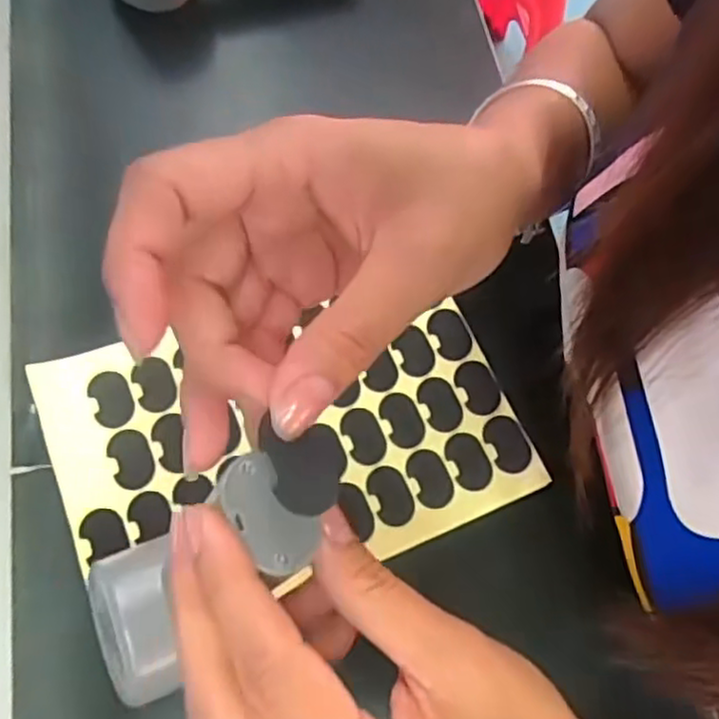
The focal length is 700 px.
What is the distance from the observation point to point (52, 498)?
0.328m

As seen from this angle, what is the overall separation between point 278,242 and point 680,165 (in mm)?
121

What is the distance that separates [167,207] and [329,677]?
0.375 feet

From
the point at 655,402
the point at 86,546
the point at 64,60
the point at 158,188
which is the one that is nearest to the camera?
the point at 158,188

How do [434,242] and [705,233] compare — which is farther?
[705,233]

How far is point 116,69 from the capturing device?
0.438 meters

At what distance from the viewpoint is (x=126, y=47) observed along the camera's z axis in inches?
17.26

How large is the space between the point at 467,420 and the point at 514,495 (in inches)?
1.69

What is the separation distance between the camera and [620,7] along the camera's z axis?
33.4 centimetres

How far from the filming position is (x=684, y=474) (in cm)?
22.9

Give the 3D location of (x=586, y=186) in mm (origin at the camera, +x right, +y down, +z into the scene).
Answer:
(88, -67, 268)

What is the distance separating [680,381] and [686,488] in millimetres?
34

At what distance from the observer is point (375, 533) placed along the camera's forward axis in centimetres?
34.2

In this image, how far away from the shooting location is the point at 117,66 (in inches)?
17.27

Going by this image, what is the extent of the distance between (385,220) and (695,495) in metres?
0.135

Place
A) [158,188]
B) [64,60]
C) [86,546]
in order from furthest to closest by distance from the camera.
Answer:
[64,60], [86,546], [158,188]

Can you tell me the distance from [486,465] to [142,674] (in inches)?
7.19

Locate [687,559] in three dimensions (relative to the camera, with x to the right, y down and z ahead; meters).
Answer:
(0.103, 0.062, 0.225)

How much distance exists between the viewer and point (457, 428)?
0.364 metres

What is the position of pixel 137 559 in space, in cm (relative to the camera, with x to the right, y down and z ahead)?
(-8.8, 7.9, 28.0)

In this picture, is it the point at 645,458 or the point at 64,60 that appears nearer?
the point at 645,458

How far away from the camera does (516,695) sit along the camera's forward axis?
0.182m

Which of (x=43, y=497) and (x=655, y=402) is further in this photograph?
(x=43, y=497)
